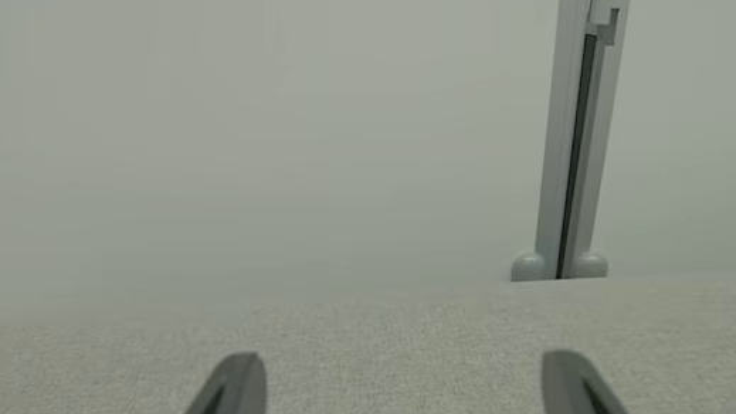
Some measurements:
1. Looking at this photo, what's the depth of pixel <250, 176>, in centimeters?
75.5
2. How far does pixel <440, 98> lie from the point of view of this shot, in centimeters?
73.2
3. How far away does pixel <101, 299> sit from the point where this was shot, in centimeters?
78.2
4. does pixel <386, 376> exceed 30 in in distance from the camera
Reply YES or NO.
NO
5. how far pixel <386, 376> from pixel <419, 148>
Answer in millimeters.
426
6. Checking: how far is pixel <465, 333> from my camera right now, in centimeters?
39.3
